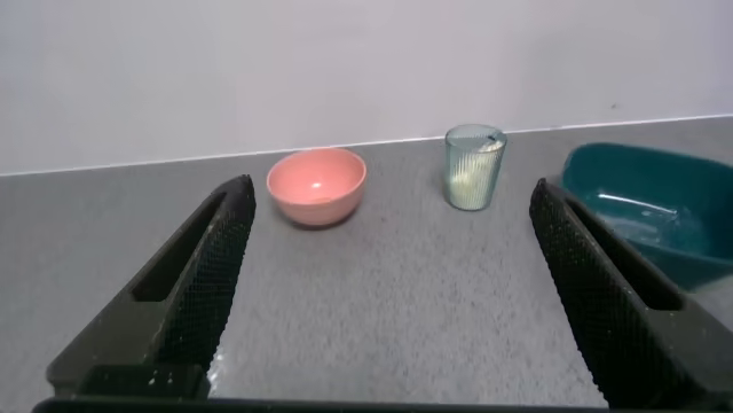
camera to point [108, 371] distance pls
Close to 6.1 centimeters.
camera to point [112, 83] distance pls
Close to 68.3 centimeters.
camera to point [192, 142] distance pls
Close to 75.5 centimeters.
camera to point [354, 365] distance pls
Close to 39.0 centimeters.
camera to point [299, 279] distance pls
Close to 49.0 centimeters.
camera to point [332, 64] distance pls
Close to 66.5 centimeters.
